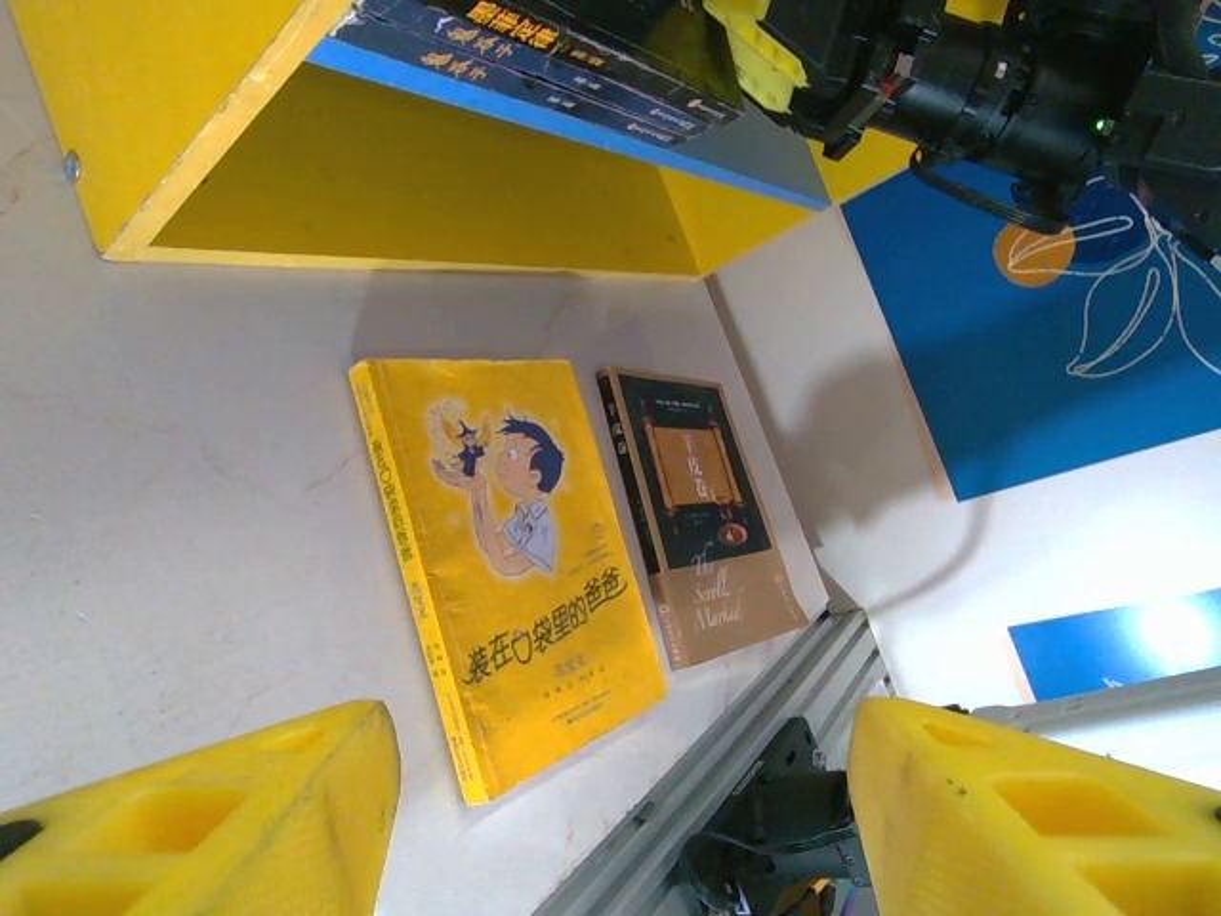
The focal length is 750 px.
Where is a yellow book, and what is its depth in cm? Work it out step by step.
Position in the image: (523, 592)
Edges: (459, 361), (568, 753)
Span in the image = sqrt((568 - 459)^2 + (753 - 361)^2) = 407 px
Real span: about 20.7 cm
Distance from the camera = focal length * real span / span in the image = 750 * 20.7 / 407 = 38.1 cm
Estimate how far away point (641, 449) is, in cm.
51.8
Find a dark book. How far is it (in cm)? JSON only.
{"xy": [662, 48], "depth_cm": 29.8}
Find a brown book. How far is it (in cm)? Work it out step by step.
Position in the image: (714, 563)
Edges: (650, 375), (740, 645)
Span in the image = sqrt((740 - 650)^2 + (645 - 375)^2) = 285 px
Real span: about 20.4 cm
Distance from the camera = focal length * real span / span in the image = 750 * 20.4 / 285 = 53.7 cm
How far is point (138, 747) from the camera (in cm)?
24.6
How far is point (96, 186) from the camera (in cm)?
28.1
